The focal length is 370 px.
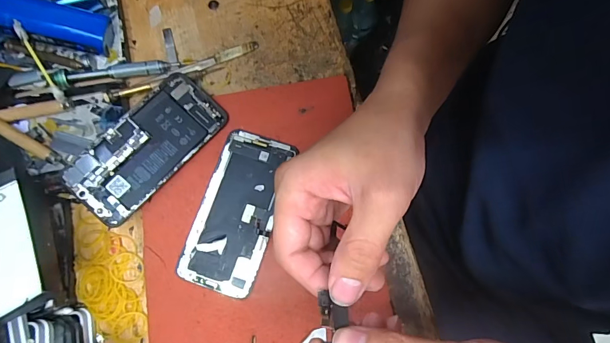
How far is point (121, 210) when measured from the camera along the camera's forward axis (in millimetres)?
323

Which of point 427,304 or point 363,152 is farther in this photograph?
point 427,304

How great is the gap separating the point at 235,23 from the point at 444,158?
0.823ft

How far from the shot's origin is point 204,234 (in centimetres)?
32.5

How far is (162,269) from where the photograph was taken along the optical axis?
0.321 meters

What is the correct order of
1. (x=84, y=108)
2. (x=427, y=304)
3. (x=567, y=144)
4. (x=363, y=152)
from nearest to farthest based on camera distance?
(x=363, y=152), (x=567, y=144), (x=427, y=304), (x=84, y=108)

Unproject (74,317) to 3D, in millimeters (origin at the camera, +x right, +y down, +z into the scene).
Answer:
(-187, 118, 302)

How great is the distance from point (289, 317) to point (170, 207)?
5.59 inches

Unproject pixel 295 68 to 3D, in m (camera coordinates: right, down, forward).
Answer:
(-0.009, -0.102, 0.368)

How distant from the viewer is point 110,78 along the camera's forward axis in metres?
0.353

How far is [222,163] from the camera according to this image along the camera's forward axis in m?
0.342

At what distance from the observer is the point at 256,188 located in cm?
33.4

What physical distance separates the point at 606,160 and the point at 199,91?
1.046 ft

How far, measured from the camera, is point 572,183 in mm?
263

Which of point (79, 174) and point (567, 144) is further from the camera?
point (79, 174)

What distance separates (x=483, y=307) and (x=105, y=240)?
0.391m

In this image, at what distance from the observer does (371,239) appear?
7.58 inches

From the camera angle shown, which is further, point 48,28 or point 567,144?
point 48,28

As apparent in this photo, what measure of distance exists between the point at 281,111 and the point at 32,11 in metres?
0.236

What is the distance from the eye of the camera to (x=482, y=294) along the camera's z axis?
405mm

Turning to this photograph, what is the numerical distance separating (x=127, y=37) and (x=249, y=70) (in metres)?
0.129

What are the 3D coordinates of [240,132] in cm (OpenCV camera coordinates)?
(-6.0, -3.6, 34.6)

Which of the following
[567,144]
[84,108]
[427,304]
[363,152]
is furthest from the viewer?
[84,108]
